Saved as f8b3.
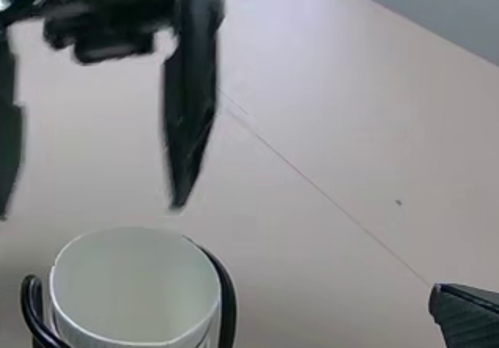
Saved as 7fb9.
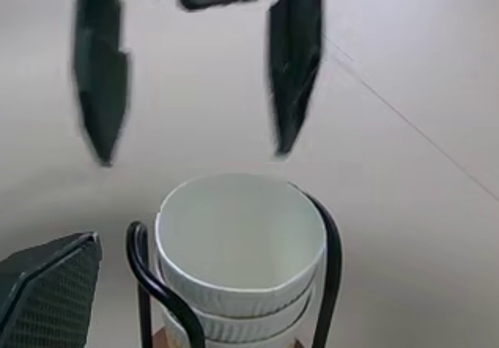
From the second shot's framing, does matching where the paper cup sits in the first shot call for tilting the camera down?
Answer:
no
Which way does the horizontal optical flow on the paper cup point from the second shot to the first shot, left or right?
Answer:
left
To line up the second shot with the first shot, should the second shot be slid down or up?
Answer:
down
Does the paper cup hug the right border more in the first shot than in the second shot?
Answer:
no
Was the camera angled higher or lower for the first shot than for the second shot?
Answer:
higher
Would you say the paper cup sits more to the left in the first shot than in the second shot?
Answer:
yes
